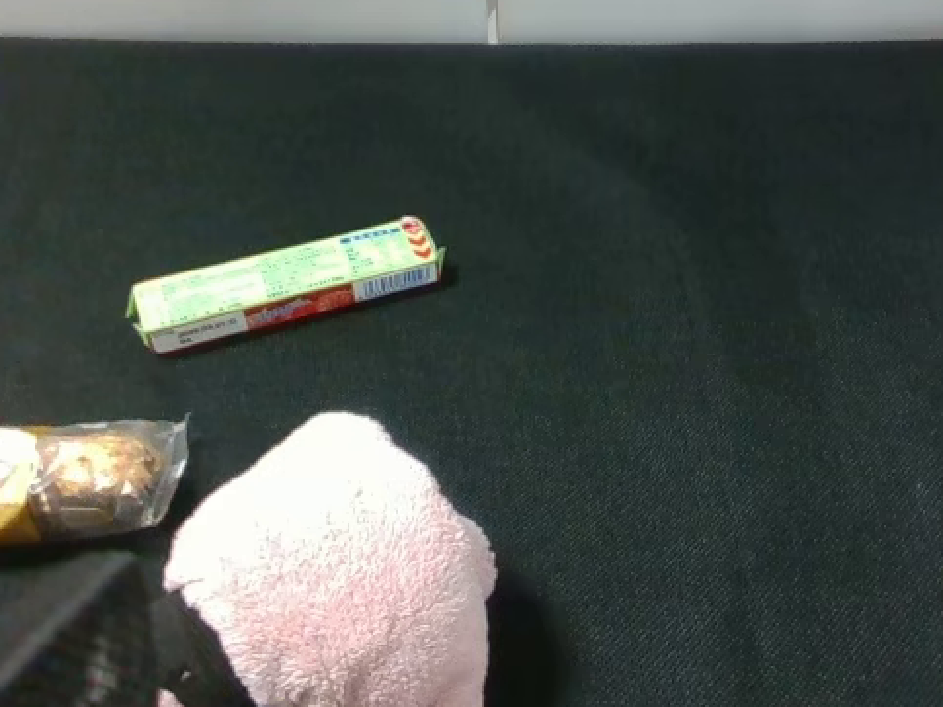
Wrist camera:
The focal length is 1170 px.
**Toward which side edge of the image should the box located at (196, 307) be moved to line up with the gripper?
(A) right
(B) left**
(A)

**For a robot that picked up the box located at (196, 307), which way would it carry it to reach the pink towel located at (342, 581), left or right in the frame?
(A) right
(B) left**
(A)

**Going by the picture alone, is the pink towel located at (342, 581) up or down from the box located at (196, 307)? Select one.
(A) down
(B) up**
(A)

